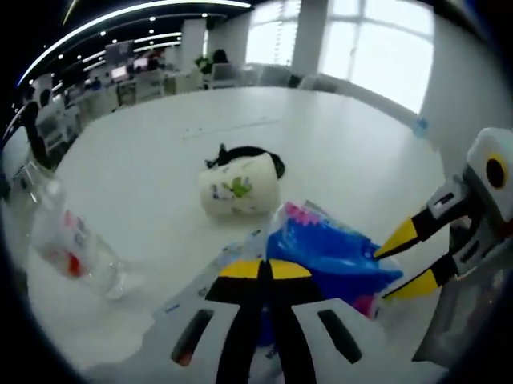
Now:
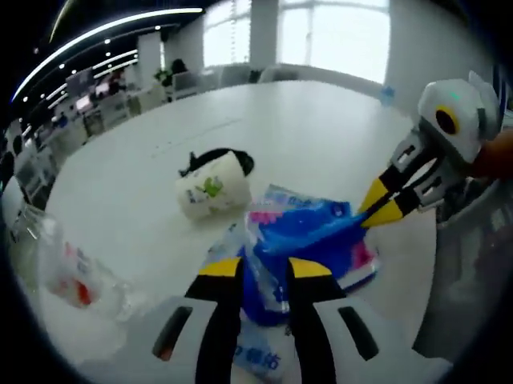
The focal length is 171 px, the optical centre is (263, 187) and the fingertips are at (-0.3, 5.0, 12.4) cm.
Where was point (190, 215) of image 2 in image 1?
[210, 211]
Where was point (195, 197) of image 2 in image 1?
[220, 194]
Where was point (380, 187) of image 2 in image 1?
[410, 229]
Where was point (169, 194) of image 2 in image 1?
[191, 184]
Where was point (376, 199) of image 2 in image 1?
[403, 241]
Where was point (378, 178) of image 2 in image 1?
[411, 218]
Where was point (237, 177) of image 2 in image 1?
[269, 182]
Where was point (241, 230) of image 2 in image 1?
[264, 234]
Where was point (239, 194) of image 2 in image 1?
[266, 201]
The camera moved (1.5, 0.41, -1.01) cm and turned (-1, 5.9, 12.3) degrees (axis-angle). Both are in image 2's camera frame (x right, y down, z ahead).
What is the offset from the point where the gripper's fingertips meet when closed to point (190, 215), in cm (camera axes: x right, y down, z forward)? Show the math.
Match in image 1: (210, 211)
Lens distortion: small
Corrected for the turn = (210, 211) rotated by (1, -5.9, -12.3) degrees = (197, 222)
Disparity in x = 197 − 190 = 7 px, too small to triangulate
Estimated depth ≈ 18.2 cm
Right of the camera ≈ -8.4 cm
Down from the camera ≈ 3.2 cm
Offset = (right, down, depth) − fingertips = (-8.4, 3.2, 18.2) − (-0.3, 5.0, 12.4) = (-8.1, -1.8, 5.8) cm
Between the fingers? no
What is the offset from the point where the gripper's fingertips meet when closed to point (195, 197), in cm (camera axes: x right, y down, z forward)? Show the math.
Match in image 1: (220, 194)
Lens distortion: small
Corrected for the turn = (220, 194) rotated by (1, -5.9, -12.3) degrees = (203, 202)
Disparity in x = 203 − 195 = 8 px, too small to triangulate
Estimated depth ≈ 17.7 cm
Right of the camera ≈ -7.4 cm
Down from the camera ≈ 1.1 cm
Offset = (right, down, depth) − fingertips = (-7.4, 1.1, 17.7) − (-0.3, 5.0, 12.4) = (-7.1, -3.9, 5.3) cm
Between the fingers? no
